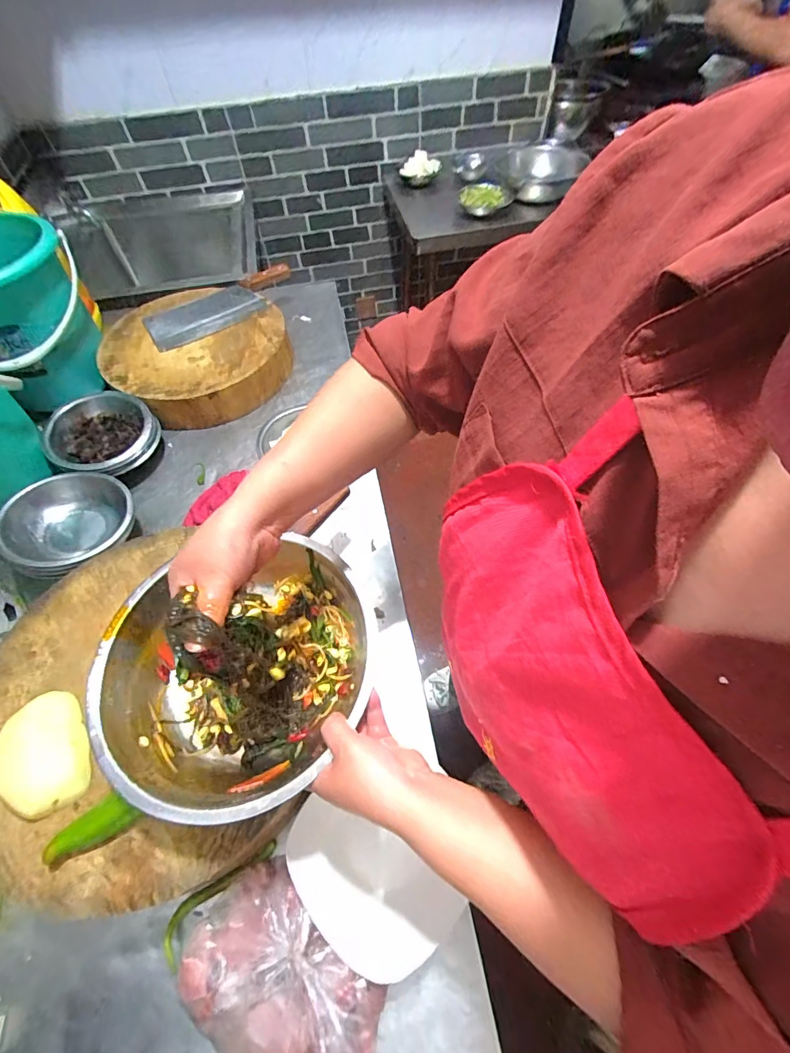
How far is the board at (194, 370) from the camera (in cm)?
84.4
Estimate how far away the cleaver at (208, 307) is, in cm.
87.5
